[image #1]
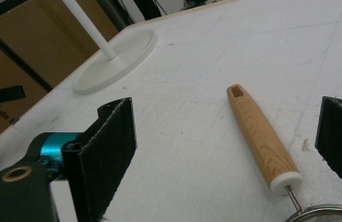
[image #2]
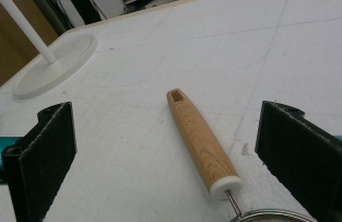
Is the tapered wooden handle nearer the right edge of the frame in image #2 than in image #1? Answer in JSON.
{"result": "no"}
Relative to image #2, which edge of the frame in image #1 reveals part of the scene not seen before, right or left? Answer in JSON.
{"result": "left"}
